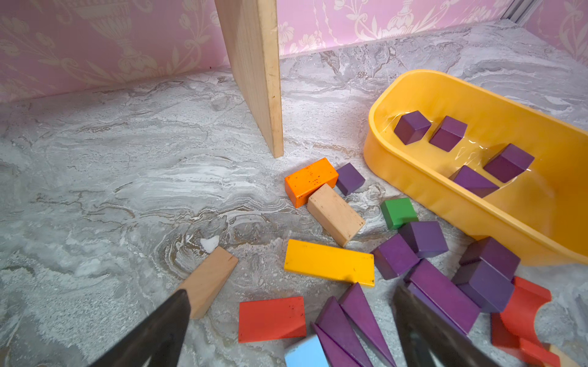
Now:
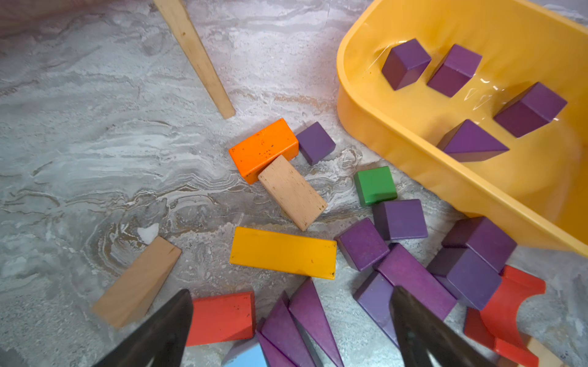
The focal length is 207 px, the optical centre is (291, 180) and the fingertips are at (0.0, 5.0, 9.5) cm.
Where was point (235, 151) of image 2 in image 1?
[290, 178]
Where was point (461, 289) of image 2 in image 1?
[482, 293]
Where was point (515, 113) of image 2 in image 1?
[499, 164]
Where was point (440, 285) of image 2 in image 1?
[464, 294]
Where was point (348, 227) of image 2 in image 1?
[380, 244]
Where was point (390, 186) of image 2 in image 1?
[412, 212]
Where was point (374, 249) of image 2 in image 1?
[407, 259]
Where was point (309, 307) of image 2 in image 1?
[358, 305]
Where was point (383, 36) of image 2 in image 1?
[394, 108]
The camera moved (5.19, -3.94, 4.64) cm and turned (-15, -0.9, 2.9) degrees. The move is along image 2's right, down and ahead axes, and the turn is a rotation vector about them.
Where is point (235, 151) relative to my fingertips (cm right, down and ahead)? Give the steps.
Same point in image 1: (290, 178)
Lens distortion: small
Corrected for the turn = (290, 178) rotated by (15, 0.9, -2.9) degrees = (292, 122)
Parallax in x = 292 − 235 = 57 px
Pixels from centre = 292 − 291 = 1 px
Depth = (focal length × move right − pixels from centre × move ahead) / parallax = (207 × 5.19 − 1 × 4.64) / 57 = (1074.33 − 4.64) / 57 = 1069.69 / 57 = 18.8 cm
Right of the camera = (x − centre x) × depth / focal length = (235 − 291) × 18.8 / 207 = -5.1 cm
Down from the camera = (y − centre y) × depth / focal length = (151 − 180) × 18.8 / 207 = -2.6 cm
From the fingertips = (right, down, depth) − fingertips = (-5.1, -2.6, 18.8) − (0.0, 5.0, 9.5) = (-5.1, -7.6, 9.3) cm
Between the fingers? no
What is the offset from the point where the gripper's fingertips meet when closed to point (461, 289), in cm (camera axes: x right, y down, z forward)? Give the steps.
Same point in image 1: (482, 293)
Lens distortion: small
Corrected for the turn = (482, 293) rotated by (15, 0.9, -2.9) degrees = (474, 223)
Parallax in y = 223 − 289 = -66 px
Pixels from centre = 223 − 180 = 43 px
Depth = (focal length × move down − pixels from centre × move ahead) / parallax = (207 × (-3.94) − 43 × 4.64) / (-66) = (-815.58 − 199.52) / (-66) = -1015.1 / (-66) = 15.4 cm
Right of the camera ≈ 12.7 cm
Down from the camera ≈ 7.7 cm
From the fingertips = (right, down, depth) − fingertips = (12.7, 7.7, 15.4) − (0.0, 5.0, 9.5) = (12.7, 2.7, 5.9) cm
Between the fingers? no
